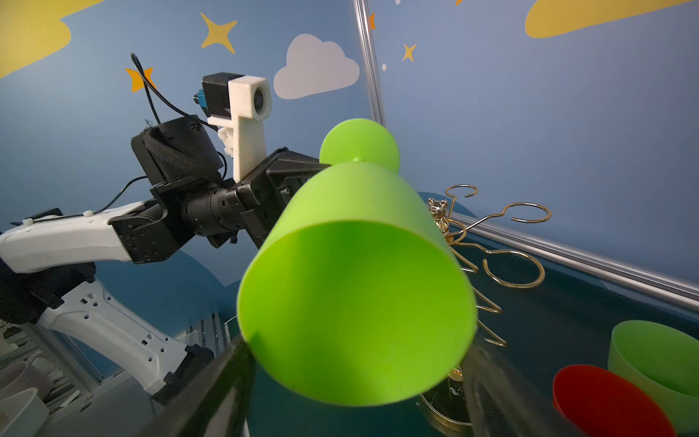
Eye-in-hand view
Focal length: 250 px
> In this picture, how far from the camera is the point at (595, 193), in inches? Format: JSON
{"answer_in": 19.5}
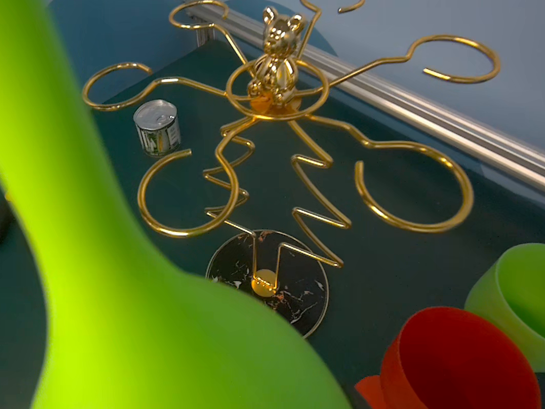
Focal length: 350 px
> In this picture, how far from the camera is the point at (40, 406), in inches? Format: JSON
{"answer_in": 2.2}
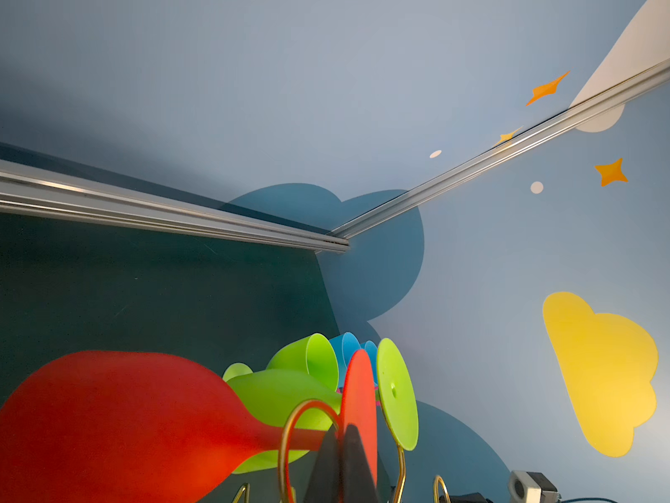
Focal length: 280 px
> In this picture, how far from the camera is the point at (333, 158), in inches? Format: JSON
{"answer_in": 18.7}
